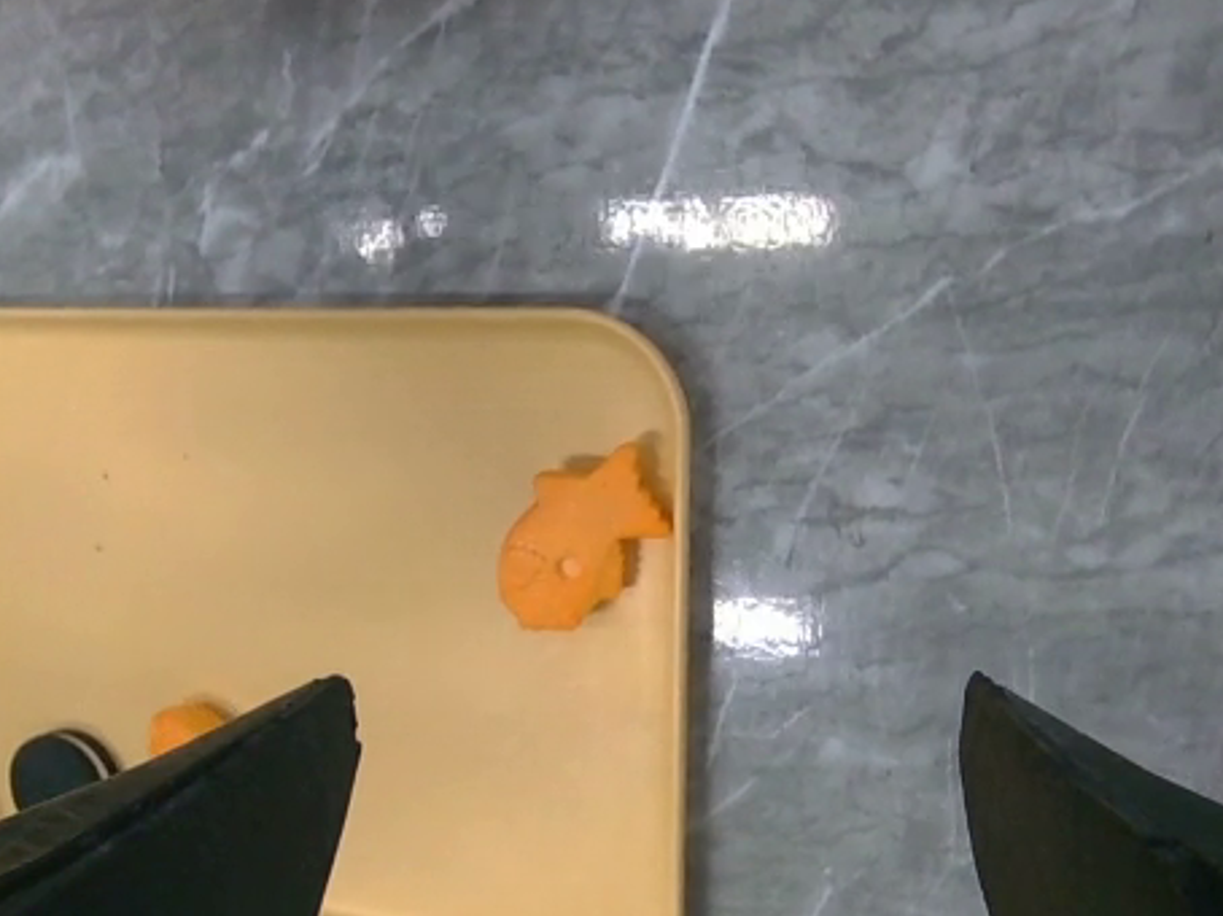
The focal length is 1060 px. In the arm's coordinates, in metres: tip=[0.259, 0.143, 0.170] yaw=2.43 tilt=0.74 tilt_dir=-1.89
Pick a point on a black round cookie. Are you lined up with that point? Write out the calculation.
Black round cookie: at (55, 763)
Where the gripper would land if lowered vertically: (863, 532)
Error right in the picture ≈ -0.300 m
Error up in the picture ≈ -0.103 m
Picture right, in the arm's axes = (cos(yaw), sin(yaw)) = (cos(2.43), sin(2.43)) = (-0.757, 0.653)
Picture up, in the arm's axes = (-sin(yaw), cos(yaw)) = (-0.653, -0.757)
Move = error right × picture right + error up × picture up = -0.300 × (-0.757, 0.653) + (-0.103) × (-0.653, -0.757) = (0.294, -0.118) m
New position = tip + move = (0.259, 0.143) + (0.294, -0.118) = (0.553, 0.025) m
Distance to move = √(0.294² + (-0.118)²) = 0.317 m
Lined up (within 0.02 m)? 0.317 ≥ 0.02, so no
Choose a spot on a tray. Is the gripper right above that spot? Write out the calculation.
Tray: at (227, 507)
Where the gripper would land if lowered vertically: (863, 532)
Error right in the picture ≈ -0.216 m
Error up in the picture ≈ -0.003 m
Picture right, in the arm's axes = (cos(yaw), sin(yaw)) = (cos(2.43), sin(2.43)) = (-0.757, 0.653)
Picture up, in the arm's axes = (-sin(yaw), cos(yaw)) = (-0.653, -0.757)
Move = error right × picture right + error up × picture up = -0.216 × (-0.757, 0.653) + (-0.003) × (-0.653, -0.757) = (0.165, -0.139) m
New position = tip + move = (0.259, 0.143) + (0.165, -0.139) = (0.424, 0.004) m
Distance to move = √(0.165² + (-0.139)²) = 0.216 m
Lined up (within 0.02 m)? 0.216 ≥ 0.02, so no
